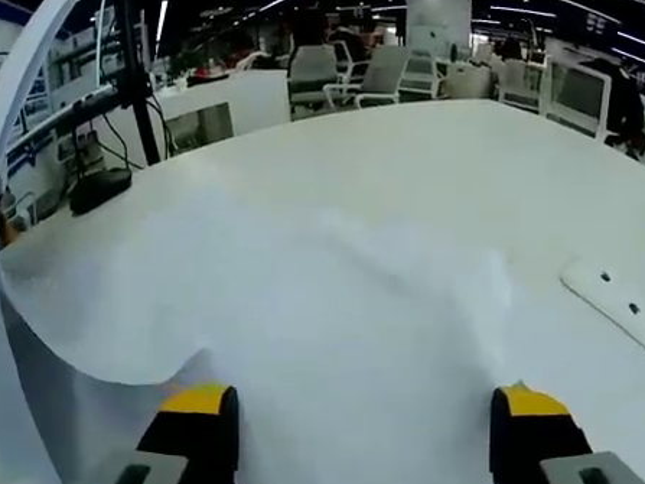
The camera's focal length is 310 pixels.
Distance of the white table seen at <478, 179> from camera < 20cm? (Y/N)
N
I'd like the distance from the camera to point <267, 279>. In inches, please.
Approx. 7.3in
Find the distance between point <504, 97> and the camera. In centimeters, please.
Approx. 256.2cm
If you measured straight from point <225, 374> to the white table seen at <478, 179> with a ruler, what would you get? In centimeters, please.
Approx. 28.3cm
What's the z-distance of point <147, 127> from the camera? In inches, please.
Approx. 23.9in
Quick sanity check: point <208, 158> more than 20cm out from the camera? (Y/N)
Y
